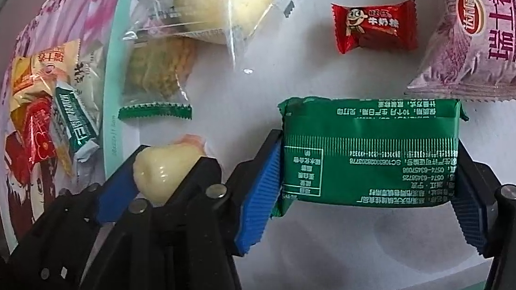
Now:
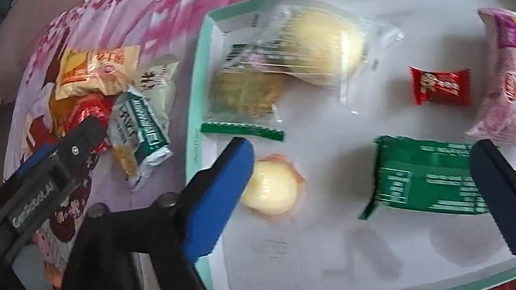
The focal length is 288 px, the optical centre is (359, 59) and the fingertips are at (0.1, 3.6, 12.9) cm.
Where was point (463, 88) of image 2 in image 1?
[407, 25]
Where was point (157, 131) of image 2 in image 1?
[85, 124]
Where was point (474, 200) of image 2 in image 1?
[424, 186]
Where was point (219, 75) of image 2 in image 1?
[132, 52]
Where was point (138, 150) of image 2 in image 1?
[70, 148]
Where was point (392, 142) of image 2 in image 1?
[297, 106]
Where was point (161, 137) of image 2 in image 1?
[89, 131]
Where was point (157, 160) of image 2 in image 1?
[85, 156]
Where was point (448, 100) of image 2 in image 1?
[386, 43]
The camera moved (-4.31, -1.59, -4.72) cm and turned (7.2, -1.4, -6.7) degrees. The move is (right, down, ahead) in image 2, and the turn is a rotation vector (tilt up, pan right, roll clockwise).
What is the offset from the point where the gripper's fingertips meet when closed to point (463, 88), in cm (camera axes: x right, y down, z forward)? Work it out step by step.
In image 1: (407, 25)
Lens distortion: too large to triangulate
Depth ≈ 17.9 cm
Right of the camera ≈ 6.8 cm
Down from the camera ≈ 1.9 cm
Offset = (right, down, depth) − fingertips = (6.8, 1.9, 17.9) − (0.1, 3.6, 12.9) = (6.7, -1.7, 5.0) cm
Between the fingers? no
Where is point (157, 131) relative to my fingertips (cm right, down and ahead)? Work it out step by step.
In image 1: (85, 124)
Lens distortion: too large to triangulate
Depth ≈ 17.9 cm
Right of the camera ≈ -15.7 cm
Down from the camera ≈ 5.6 cm
Offset = (right, down, depth) − fingertips = (-15.7, 5.6, 17.9) − (0.1, 3.6, 12.9) = (-15.8, 2.0, 5.0) cm
Between the fingers? no
